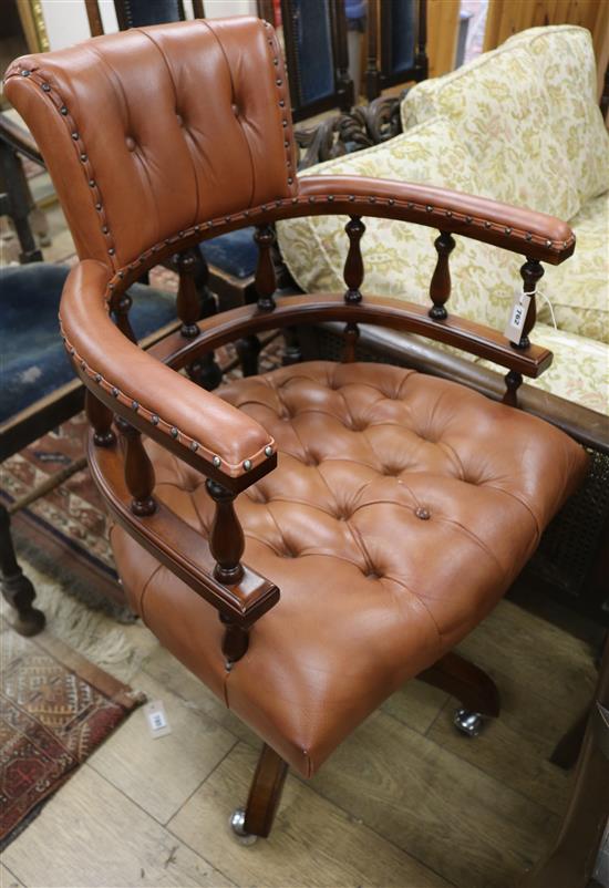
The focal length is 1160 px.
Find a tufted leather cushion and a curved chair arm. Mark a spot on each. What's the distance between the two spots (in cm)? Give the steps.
Tufted leather cushion: at (358, 541), depth ≈ 138.2 cm
Curved chair arm: at (445, 214), depth ≈ 149.1 cm
Offset across the image ≈ 42.7 cm
Depth offset = 149.1 - 138.2 = 10.9 cm
Distance = sqrt(offset across the image^2 + depth offset^2) = sqrt(42.7^2 + 10.9^2) = 44.1 cm
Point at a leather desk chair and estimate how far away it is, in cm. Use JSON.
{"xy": [282, 456], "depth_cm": 148.7}
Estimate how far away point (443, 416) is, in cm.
154.0
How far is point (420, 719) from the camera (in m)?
1.698
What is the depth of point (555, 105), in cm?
210.9
